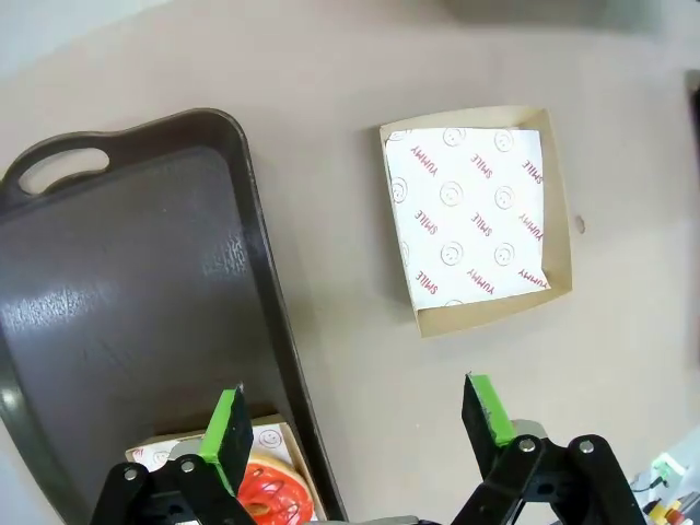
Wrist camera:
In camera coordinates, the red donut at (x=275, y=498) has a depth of 25.5 cm.
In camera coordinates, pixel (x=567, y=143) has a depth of 28.6 cm.
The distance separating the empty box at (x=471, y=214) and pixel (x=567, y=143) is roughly 11.2 cm.
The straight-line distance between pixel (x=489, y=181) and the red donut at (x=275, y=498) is 28.4 cm.
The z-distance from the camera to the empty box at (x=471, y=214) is 28.2 cm.
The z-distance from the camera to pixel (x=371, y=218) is 27.5 cm.
